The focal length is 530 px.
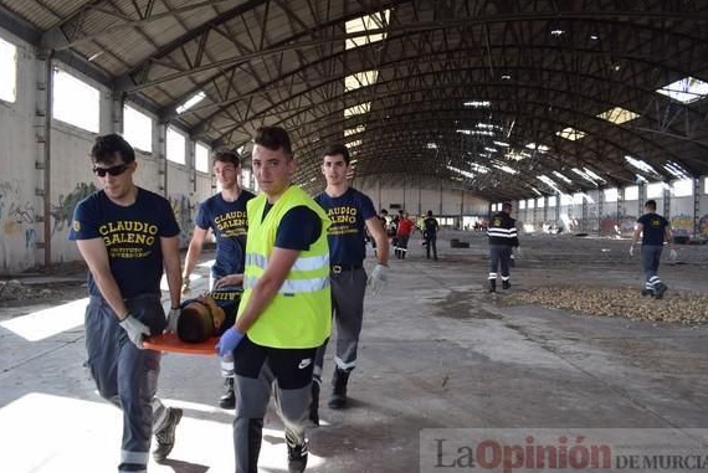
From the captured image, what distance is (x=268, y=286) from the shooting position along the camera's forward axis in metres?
2.30

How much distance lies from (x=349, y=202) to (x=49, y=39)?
1278 cm

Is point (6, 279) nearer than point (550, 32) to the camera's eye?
Yes

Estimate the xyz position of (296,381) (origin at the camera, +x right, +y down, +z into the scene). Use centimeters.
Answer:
(-27, 69, 253)

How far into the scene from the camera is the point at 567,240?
1576 inches

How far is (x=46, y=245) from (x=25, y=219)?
0.96 m

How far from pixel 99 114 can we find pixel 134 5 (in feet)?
16.2

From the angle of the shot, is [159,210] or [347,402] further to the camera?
[347,402]

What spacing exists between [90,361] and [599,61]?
91.0 feet

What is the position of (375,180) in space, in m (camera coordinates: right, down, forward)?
(2.91, -7.45, 70.91)

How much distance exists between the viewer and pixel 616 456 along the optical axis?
3.16 metres

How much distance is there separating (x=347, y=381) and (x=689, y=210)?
42898mm

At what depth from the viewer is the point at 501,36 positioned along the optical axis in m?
24.0

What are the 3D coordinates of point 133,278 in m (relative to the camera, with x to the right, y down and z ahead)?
(-1.13, 0.22, 2.72)

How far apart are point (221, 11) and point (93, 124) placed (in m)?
5.30

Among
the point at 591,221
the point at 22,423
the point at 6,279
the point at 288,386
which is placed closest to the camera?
the point at 288,386

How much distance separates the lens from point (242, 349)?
7.95 feet

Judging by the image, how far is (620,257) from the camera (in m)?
21.7

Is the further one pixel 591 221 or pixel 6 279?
pixel 591 221

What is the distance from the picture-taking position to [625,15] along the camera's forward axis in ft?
49.4

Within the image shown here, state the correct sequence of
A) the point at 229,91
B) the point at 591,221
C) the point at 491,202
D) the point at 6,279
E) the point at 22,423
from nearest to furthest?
the point at 22,423
the point at 6,279
the point at 229,91
the point at 591,221
the point at 491,202

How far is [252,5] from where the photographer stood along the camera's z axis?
16339mm

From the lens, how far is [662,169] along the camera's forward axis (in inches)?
1575
